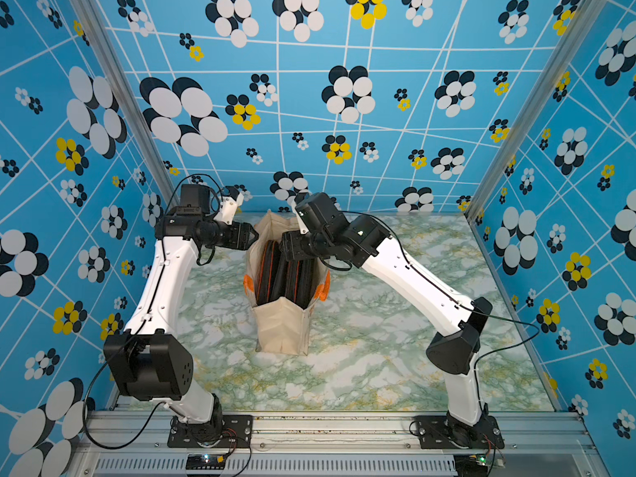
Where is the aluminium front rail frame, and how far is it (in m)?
(129, 443), 0.412 m
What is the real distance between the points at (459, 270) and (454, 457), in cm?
56.0
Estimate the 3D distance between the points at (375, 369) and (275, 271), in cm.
39.1
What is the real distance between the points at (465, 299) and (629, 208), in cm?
49.6
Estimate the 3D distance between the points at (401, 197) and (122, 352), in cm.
107.3
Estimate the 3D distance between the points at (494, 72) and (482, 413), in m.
0.874
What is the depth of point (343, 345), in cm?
89.6
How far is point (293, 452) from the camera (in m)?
0.731
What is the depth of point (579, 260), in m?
0.777
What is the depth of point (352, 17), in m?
0.763
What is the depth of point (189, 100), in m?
0.912
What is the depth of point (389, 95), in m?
0.911
